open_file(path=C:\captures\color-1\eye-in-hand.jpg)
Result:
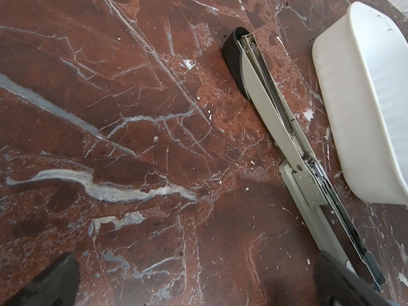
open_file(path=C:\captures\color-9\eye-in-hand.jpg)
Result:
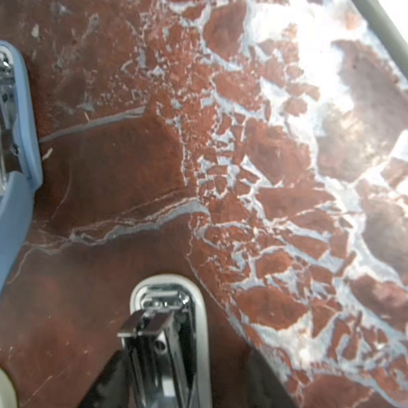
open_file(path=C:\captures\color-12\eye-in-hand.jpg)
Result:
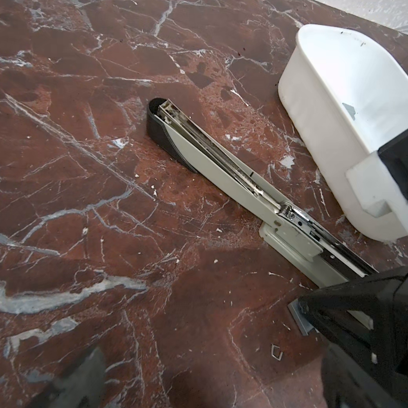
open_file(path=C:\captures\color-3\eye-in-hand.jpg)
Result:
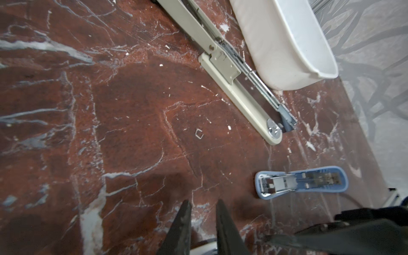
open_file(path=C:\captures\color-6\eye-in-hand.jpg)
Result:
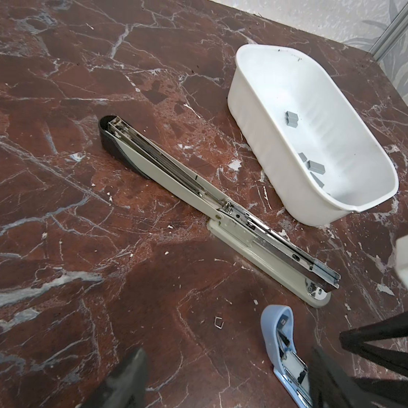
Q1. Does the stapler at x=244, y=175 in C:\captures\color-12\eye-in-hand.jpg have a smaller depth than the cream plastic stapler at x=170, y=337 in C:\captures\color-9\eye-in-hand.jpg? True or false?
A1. false

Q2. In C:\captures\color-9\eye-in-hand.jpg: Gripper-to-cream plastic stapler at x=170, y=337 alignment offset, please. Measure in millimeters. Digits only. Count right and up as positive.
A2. -5, 16

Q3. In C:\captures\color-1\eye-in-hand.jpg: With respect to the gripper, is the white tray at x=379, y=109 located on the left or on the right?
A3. right

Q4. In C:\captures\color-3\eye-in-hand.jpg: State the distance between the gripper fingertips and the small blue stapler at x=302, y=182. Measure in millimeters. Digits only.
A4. 147

